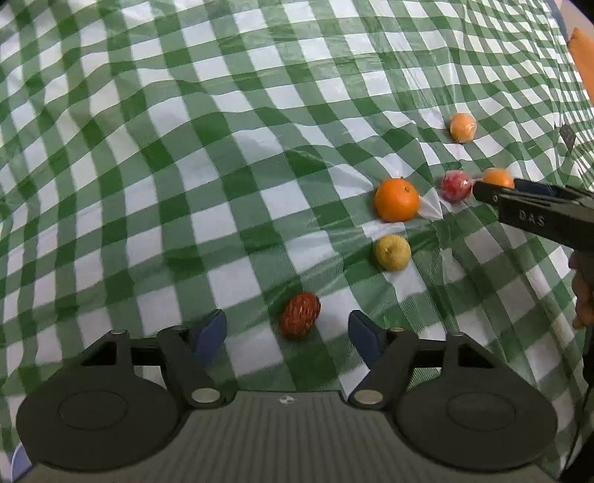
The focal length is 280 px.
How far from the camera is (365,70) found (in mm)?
280

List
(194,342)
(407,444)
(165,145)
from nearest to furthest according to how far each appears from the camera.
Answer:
1. (407,444)
2. (194,342)
3. (165,145)

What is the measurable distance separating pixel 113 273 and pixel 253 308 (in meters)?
0.123

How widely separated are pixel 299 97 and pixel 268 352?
260mm

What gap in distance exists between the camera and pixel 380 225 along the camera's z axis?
0.210 meters

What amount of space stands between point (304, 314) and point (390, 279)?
0.225 ft

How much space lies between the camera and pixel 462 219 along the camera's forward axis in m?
0.213

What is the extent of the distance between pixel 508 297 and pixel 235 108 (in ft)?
0.959

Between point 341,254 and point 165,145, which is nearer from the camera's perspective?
point 341,254

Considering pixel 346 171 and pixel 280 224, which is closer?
pixel 280 224

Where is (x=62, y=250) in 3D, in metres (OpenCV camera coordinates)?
(-0.223, 0.003, 0.203)

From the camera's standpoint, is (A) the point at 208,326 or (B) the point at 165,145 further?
(B) the point at 165,145

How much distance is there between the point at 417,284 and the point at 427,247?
0.034 m

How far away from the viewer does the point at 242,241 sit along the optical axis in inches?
8.13

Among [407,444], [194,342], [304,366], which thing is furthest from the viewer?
[304,366]

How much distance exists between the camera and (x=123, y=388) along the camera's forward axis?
54mm

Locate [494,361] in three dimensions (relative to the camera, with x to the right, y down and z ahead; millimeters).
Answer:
(67, 38, 66)

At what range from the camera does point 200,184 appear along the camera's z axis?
0.766 feet

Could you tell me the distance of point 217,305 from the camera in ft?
0.597

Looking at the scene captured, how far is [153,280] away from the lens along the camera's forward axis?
0.191 m

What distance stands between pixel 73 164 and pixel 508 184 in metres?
0.455

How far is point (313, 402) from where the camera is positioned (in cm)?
5.8

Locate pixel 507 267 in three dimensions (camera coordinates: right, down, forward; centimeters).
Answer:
(18.9, 1.8, 18.4)
